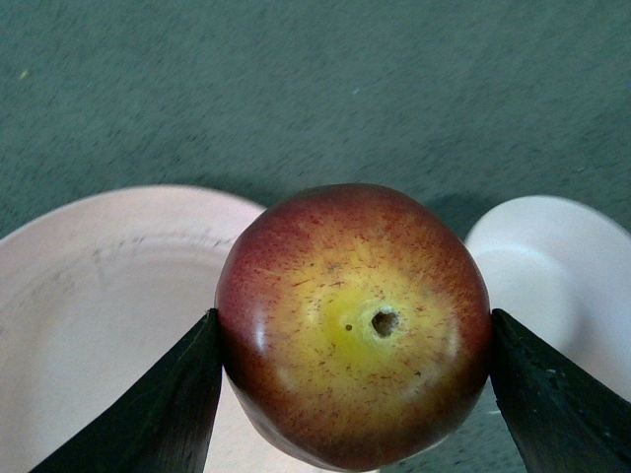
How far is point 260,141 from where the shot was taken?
275mm

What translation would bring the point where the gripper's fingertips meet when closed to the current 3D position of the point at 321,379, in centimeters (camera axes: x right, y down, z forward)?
(-0.7, 0.8, -1.9)

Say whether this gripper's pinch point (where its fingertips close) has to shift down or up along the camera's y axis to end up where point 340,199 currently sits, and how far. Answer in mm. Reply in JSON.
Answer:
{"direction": "up", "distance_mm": 32}

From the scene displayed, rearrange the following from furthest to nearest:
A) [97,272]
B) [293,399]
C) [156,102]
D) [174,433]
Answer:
[156,102]
[97,272]
[293,399]
[174,433]

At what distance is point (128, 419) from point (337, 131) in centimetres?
25.4

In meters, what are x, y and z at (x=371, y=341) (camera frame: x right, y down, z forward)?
(0.012, 0.021, 0.084)

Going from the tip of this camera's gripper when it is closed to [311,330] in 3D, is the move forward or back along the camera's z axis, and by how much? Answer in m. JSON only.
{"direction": "back", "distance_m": 0.017}

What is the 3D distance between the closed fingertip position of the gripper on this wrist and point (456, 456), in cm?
16.3

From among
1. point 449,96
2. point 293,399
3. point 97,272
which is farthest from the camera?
point 449,96

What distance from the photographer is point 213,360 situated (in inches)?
3.12

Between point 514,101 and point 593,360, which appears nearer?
point 593,360

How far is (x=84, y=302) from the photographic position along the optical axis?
0.213m

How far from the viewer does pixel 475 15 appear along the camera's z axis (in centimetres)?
36.4

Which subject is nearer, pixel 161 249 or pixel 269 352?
pixel 269 352

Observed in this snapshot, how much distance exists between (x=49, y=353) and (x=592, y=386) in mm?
231

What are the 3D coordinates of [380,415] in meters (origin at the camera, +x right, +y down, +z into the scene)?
(0.014, 0.036, 0.082)

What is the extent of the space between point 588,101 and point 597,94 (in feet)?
0.053

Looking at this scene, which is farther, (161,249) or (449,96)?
(449,96)

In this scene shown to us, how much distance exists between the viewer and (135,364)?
8.04 inches

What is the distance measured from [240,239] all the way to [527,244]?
0.222 metres

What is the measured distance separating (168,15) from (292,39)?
10.3 centimetres

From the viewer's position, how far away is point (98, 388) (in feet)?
0.648

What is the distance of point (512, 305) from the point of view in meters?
0.245

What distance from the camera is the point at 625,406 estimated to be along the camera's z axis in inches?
2.70

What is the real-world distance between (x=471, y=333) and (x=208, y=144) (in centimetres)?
22.8

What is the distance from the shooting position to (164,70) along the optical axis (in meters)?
0.293

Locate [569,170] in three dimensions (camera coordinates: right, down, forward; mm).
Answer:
(196, -55, 300)
